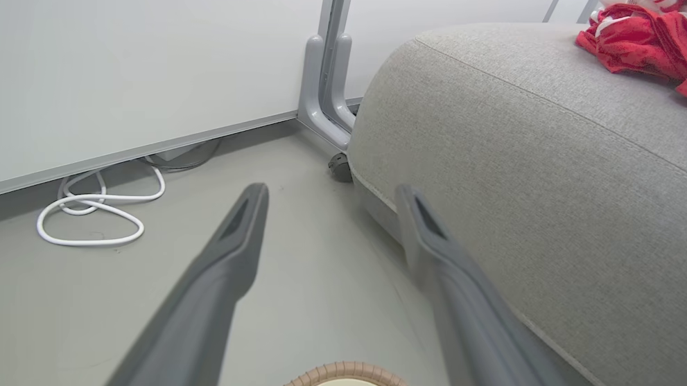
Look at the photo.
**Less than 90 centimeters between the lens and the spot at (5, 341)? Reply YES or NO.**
YES

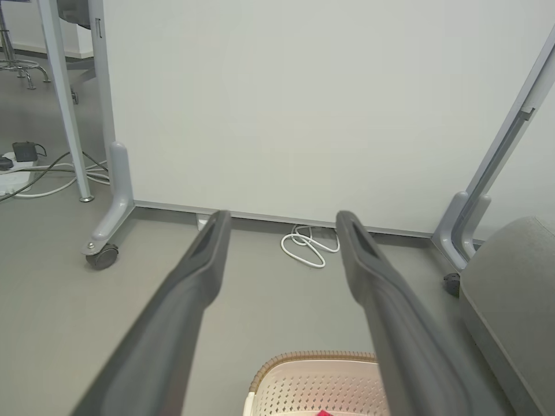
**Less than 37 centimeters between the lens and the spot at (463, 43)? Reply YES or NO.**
NO

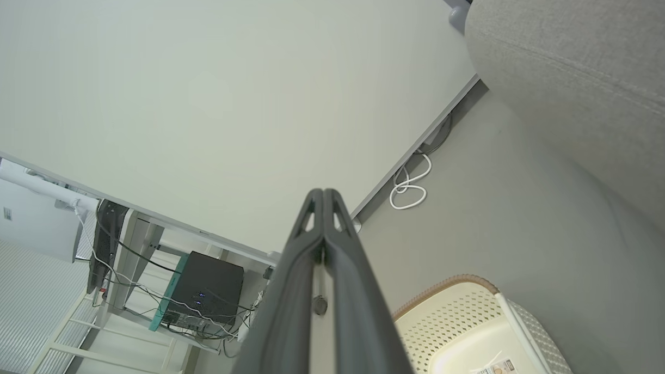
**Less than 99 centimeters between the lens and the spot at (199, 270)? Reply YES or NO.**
NO

